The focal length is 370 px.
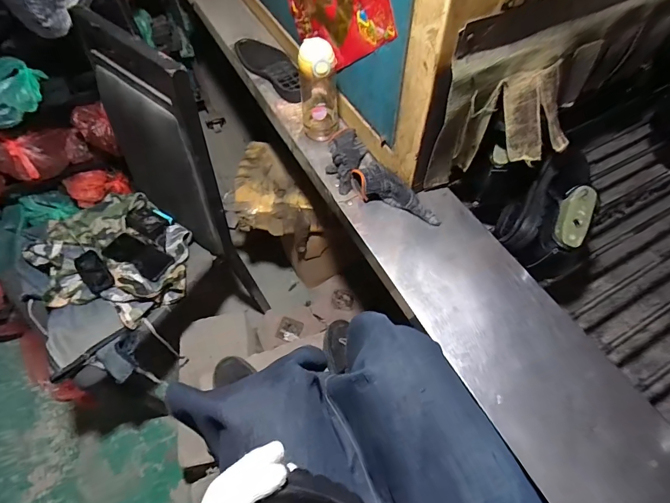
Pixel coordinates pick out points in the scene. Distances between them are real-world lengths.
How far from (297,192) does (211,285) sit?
0.492 m

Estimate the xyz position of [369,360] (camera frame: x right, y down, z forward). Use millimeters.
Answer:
(41, 128, 442)

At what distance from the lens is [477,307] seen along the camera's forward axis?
0.615m

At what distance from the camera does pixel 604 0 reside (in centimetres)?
55.2

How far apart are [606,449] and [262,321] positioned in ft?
3.299

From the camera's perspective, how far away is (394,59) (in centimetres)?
57.1

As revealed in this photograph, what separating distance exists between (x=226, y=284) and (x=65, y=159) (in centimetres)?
68.2

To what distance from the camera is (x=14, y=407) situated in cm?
122.3

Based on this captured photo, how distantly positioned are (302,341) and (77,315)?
1.860 ft

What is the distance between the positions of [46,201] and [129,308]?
0.829 m

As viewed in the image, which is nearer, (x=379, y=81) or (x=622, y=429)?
(x=622, y=429)

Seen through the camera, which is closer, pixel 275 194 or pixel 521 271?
pixel 521 271

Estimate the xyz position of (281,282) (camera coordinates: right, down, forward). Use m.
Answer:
(-0.211, 0.121, 1.480)

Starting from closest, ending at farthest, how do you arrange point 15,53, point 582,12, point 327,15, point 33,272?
point 582,12
point 327,15
point 33,272
point 15,53

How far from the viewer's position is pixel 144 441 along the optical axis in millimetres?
1123

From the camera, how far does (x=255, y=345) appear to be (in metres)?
1.235

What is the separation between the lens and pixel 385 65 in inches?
23.77

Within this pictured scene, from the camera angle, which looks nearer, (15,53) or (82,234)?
(82,234)

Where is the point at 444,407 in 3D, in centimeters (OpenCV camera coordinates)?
(12.0, 17.1, 41.0)

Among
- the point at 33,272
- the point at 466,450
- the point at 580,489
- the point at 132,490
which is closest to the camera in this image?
the point at 466,450

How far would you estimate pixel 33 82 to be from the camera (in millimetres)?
1082

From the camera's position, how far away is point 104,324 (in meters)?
0.839

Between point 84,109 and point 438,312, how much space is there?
4.025 ft
